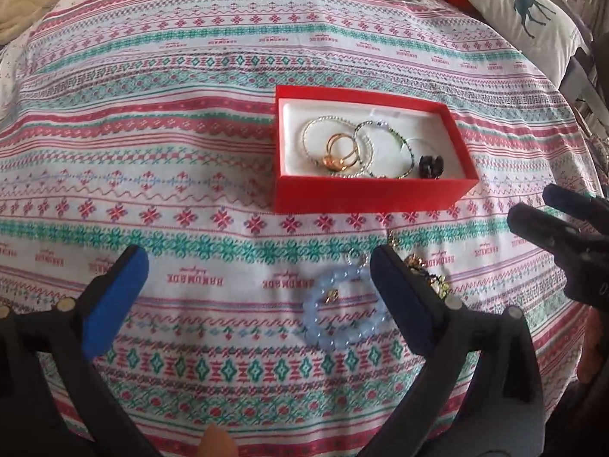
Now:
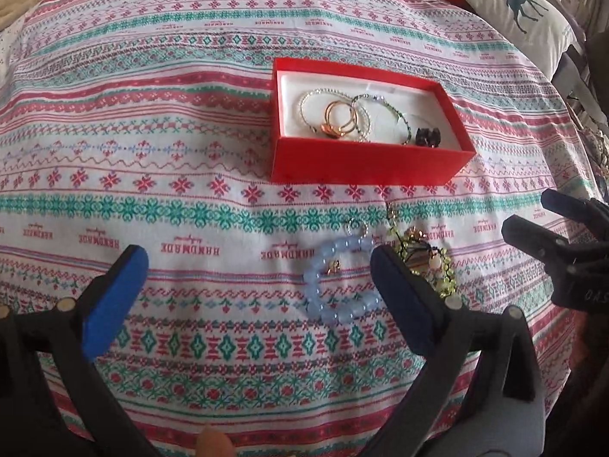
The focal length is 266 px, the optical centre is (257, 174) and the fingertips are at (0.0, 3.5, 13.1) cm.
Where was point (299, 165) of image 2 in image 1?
[300, 200]
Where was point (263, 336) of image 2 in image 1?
[263, 361]
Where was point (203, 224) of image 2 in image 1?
[207, 256]
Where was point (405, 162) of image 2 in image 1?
[406, 192]
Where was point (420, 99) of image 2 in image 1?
[425, 122]
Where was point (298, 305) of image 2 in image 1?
[296, 332]
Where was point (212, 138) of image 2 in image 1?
[215, 169]
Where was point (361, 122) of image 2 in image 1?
[364, 152]
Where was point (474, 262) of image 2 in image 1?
[473, 287]
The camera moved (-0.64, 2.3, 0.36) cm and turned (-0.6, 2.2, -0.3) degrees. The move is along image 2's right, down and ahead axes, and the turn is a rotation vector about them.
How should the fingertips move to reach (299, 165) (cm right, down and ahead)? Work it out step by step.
Same point in image 1: (300, 200)
Lens distortion: small
Corrected for the turn = (300, 200) rotated by (0.6, -2.2, 0.3) degrees = (289, 197)
Parallax in y = 197 - 165 = 32 px
Pixels from centre = 197 - 174 = 23 px
Depth = (focal length * move down - pixels from centre * move ahead) / parallax = (266 * 2.3 - 23 * 0.36) / 32 = (611.8 - 8.28) / 32 = 603.52 / 32 = 18.9 cm
Right of the camera = (x - centre x) * depth / focal length = (299 - 257) * 18.9 / 266 = 3.0 cm
Down from the camera = (y - centre y) * depth / focal length = (165 - 174) * 18.9 / 266 = -0.6 cm
From the fingertips = (right, down, depth) - fingertips = (3.0, -0.6, 18.9) - (0.0, 3.5, 13.1) = (3.0, -4.1, 5.8) cm
Would the fingertips close on that exact spot? no
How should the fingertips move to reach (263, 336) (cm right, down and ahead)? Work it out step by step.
Same point in image 1: (263, 361)
Lens distortion: too large to triangulate
Estimated depth ~ 14.7 cm
Right of the camera ~ 0.4 cm
Down from the camera ~ 10.4 cm
From the fingertips = (right, down, depth) - fingertips = (0.4, 10.4, 14.7) - (0.0, 3.5, 13.1) = (0.4, 6.9, 1.6) cm
Would the fingertips close on that exact spot? no
